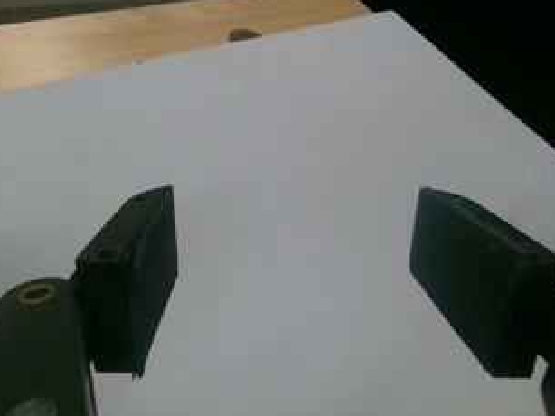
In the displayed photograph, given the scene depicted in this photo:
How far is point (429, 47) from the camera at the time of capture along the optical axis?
535 mm

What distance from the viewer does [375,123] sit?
404 mm

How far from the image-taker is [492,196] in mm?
402

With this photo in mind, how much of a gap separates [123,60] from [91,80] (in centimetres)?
6.8

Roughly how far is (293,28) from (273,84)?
15.7 cm

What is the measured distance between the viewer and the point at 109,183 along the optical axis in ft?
0.875

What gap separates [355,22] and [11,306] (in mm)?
533

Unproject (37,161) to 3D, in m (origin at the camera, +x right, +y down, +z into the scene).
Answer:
(-0.164, -0.031, 0.258)

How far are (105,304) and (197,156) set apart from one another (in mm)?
246

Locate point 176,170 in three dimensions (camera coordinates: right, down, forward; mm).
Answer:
(-76, -28, 291)

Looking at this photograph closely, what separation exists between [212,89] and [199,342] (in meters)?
0.225

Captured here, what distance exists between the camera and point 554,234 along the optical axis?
0.401 metres

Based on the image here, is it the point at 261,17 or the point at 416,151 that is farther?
the point at 261,17

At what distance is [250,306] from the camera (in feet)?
0.825

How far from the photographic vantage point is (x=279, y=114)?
36.4 cm

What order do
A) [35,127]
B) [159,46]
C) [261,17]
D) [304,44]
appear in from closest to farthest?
1. [35,127]
2. [159,46]
3. [304,44]
4. [261,17]

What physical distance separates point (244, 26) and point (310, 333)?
0.369 m

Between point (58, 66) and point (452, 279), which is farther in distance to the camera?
point (58, 66)

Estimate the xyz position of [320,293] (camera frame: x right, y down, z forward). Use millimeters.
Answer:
(30, 60, 275)

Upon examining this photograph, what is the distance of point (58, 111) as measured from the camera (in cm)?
28.6

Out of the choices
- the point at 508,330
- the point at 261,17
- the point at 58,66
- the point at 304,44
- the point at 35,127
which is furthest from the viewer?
the point at 261,17

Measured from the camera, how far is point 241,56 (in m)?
0.393

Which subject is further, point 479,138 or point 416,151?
point 479,138
